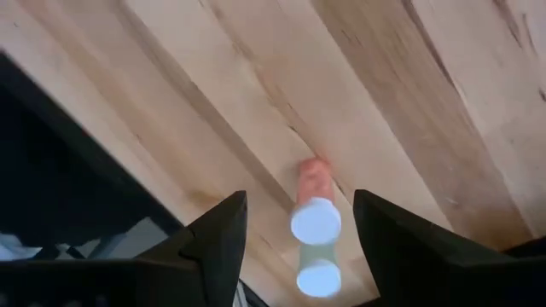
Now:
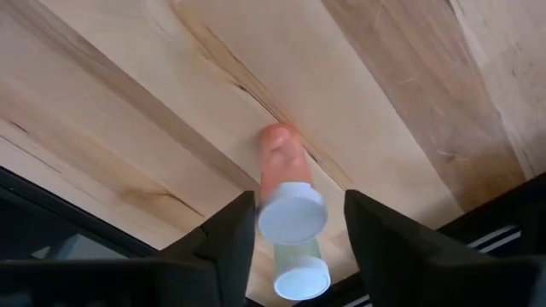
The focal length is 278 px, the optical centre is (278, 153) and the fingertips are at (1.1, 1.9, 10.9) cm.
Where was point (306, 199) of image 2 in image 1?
[327, 210]
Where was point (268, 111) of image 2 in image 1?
[309, 147]
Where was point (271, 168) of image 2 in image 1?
[305, 189]
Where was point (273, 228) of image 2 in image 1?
[302, 227]
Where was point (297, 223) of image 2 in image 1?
[319, 227]
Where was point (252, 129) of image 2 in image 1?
[296, 159]
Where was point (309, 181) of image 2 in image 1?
[331, 200]
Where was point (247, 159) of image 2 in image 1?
[289, 183]
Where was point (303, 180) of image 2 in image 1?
[327, 197]
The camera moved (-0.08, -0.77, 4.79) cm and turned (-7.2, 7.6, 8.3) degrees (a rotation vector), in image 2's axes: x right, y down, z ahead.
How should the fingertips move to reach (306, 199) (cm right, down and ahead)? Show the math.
Same point in image 1: (327, 210)
Lens distortion: small
Without the rotation = (327, 210) rotated by (7.2, -7.6, -8.3) degrees = (294, 169)
Shift in y = 169 - 199 = -30 px
Pixels from centre = 169 - 153 = 16 px
Depth = (focal length * move down - pixels from centre * move ahead) / shift = (278 * (-0.77) - 16 * 4.79) / (-30) = (-214.06 - 76.64) / (-30) = -290.7 / (-30) = 9.7 cm
Right of the camera = (x - centre x) * depth / focal length = (306 - 278) * 9.7 / 278 = 1.0 cm
Down from the camera = (y - centre y) * depth / focal length = (199 - 153) * 9.7 / 278 = 1.6 cm
From the fingertips = (right, down, depth) - fingertips = (1.0, 1.6, 9.7) - (1.1, 1.9, 10.9) = (-0.1, -0.3, -1.2) cm
Between the fingers? yes
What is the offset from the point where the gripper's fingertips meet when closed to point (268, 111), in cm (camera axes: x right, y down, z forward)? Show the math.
Same point in image 1: (309, 147)
Lens distortion: small
Without the rotation = (309, 147) rotated by (7.2, -7.6, -8.3) degrees = (268, 110)
Shift in y = 110 - 111 = -1 px, too small to triangulate
Estimated depth ~ 14.7 cm
Right of the camera = (x - centre x) * depth / focal length = (268 - 278) * 14.7 / 278 = -0.5 cm
Down from the camera = (y - centre y) * depth / focal length = (111 - 153) * 14.7 / 278 = -2.2 cm
From the fingertips = (right, down, depth) - fingertips = (-0.5, -2.2, 14.7) - (1.1, 1.9, 10.9) = (-1.6, -4.1, 3.8) cm
Between the fingers? no
